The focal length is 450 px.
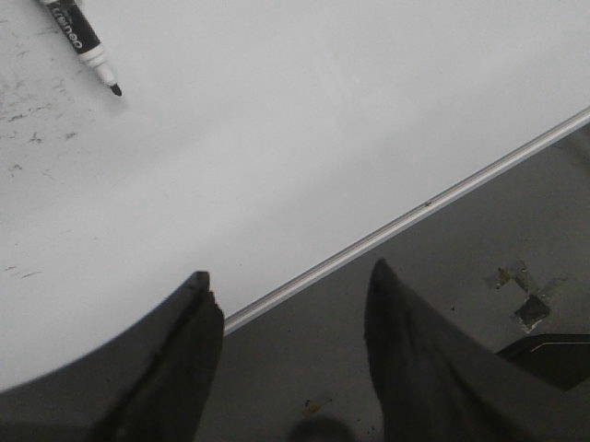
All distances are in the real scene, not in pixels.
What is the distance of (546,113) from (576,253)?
0.793m

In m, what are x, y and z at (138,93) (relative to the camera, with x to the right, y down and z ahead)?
(-0.101, -0.069, 0.293)

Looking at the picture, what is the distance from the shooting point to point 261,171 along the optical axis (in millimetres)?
353

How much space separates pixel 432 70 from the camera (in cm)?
35.7

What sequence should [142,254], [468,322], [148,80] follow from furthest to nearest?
[468,322] → [142,254] → [148,80]

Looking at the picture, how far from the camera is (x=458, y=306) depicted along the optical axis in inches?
41.77

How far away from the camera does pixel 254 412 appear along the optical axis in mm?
1059

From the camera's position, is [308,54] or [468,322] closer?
[308,54]

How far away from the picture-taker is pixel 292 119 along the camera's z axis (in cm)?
34.0

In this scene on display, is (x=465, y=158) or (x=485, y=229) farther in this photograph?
(x=485, y=229)

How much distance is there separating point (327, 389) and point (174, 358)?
1049 mm

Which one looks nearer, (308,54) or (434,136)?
(308,54)

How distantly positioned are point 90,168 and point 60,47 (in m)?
0.079

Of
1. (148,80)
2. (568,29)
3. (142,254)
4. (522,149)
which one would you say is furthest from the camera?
(522,149)

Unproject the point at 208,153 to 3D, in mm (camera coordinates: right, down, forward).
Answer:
(-64, -35, 330)

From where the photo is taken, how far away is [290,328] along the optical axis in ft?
3.642

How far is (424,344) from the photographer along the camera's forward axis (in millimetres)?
87

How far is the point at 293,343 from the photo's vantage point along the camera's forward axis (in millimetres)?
1098

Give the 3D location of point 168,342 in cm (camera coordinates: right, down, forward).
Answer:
(-2.4, 2.7, 8.6)

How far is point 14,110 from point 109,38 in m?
0.072

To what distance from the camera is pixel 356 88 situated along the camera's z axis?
34.4cm

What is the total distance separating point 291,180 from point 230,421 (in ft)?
2.907

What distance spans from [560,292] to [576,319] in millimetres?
65
